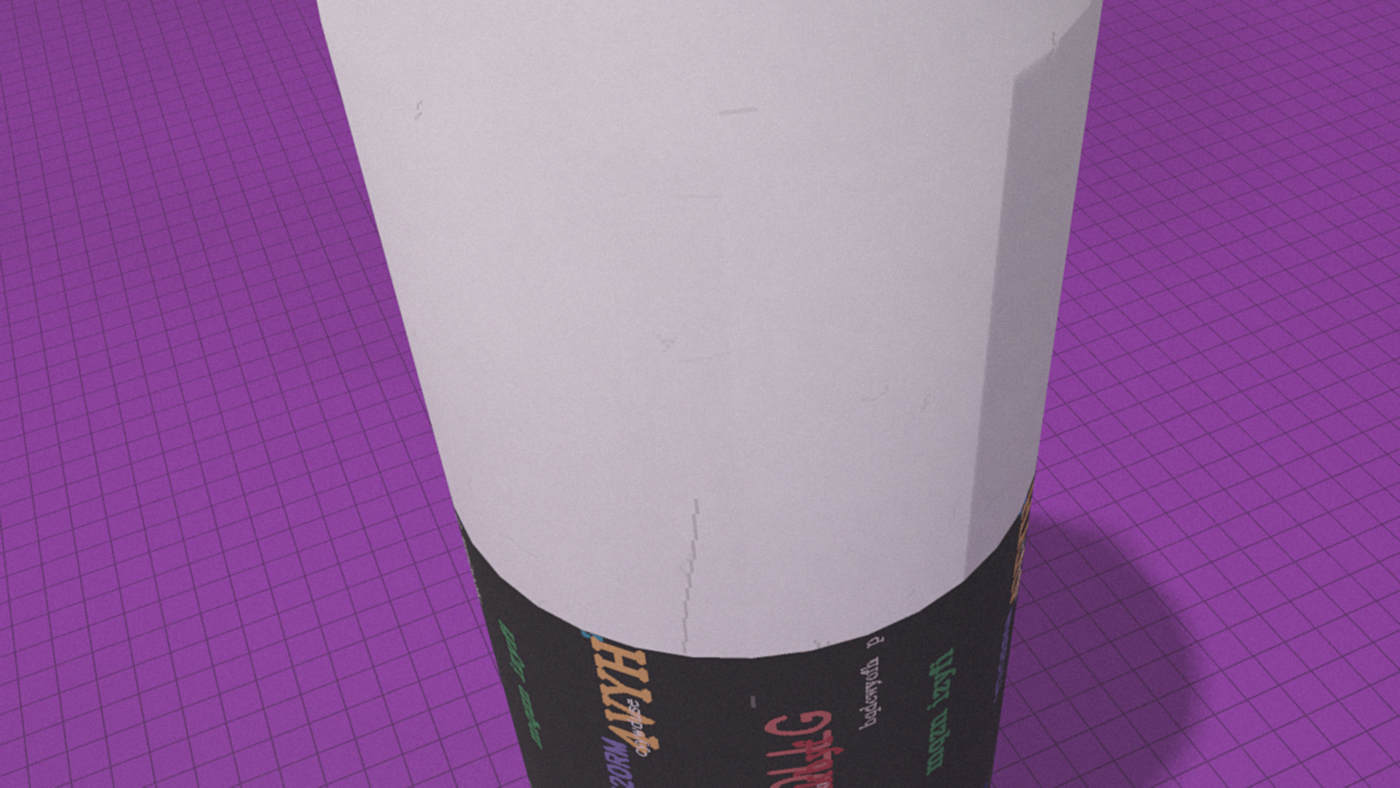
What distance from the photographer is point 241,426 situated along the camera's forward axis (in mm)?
446

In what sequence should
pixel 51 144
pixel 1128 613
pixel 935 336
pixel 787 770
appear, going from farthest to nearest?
pixel 51 144
pixel 1128 613
pixel 787 770
pixel 935 336

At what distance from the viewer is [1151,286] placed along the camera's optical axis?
18.34 inches

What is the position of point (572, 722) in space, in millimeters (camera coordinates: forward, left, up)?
(210, 19, -48)

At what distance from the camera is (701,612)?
17.9 centimetres

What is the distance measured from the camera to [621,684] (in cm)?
19.5

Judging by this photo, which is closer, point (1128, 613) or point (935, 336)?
point (935, 336)

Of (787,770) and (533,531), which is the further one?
(787,770)

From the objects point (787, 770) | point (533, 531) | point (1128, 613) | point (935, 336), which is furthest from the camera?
point (1128, 613)

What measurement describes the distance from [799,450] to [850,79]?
0.147 ft

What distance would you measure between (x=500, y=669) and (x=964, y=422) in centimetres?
9.7

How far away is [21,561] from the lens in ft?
1.351

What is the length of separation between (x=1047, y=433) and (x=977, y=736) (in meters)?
0.206

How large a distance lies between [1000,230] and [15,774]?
312mm

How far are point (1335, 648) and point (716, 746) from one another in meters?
0.227

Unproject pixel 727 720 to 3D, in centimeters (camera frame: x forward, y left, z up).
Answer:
(19.5, -0.4, -4.4)

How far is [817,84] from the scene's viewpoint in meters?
0.130

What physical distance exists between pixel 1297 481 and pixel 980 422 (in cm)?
26.8

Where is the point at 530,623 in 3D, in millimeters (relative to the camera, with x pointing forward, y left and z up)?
(199, 23, -32)

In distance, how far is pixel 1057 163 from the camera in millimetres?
156

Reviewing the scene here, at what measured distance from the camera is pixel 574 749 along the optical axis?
0.710ft

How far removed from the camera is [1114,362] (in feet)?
1.449
